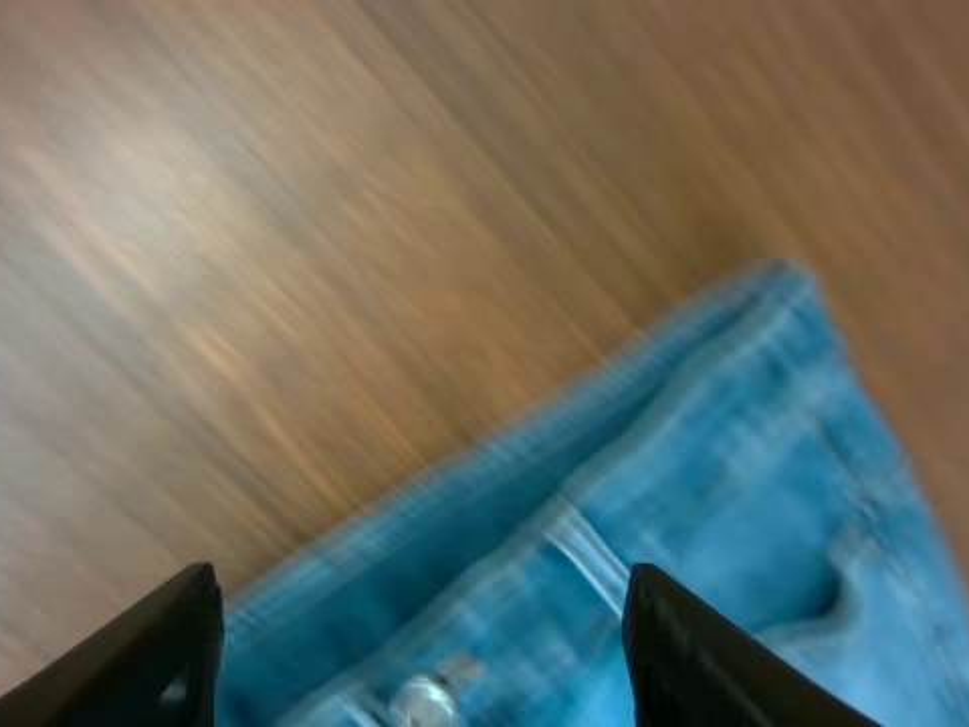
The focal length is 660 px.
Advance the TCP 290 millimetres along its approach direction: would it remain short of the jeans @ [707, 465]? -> No.
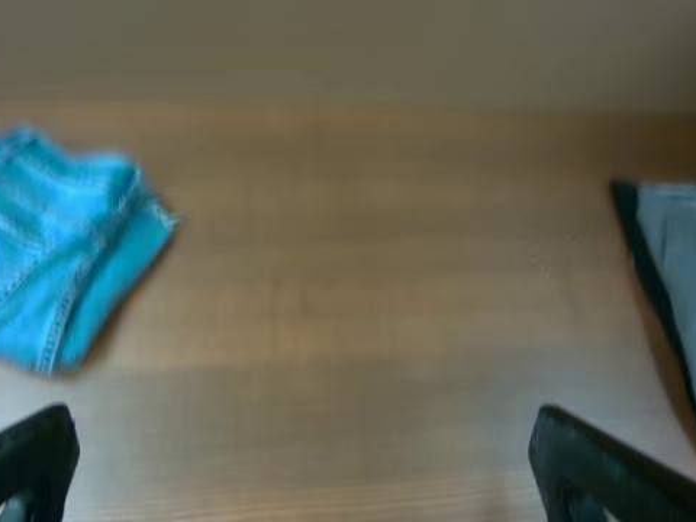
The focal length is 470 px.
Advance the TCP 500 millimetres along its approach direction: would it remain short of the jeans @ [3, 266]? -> No.
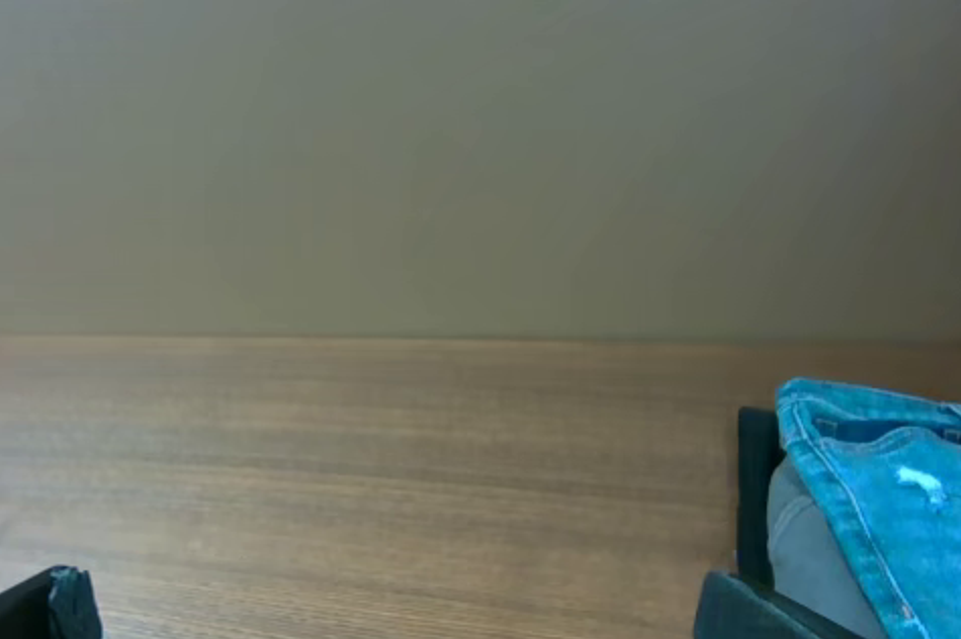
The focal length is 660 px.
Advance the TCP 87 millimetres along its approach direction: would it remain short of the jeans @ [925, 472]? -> Yes.
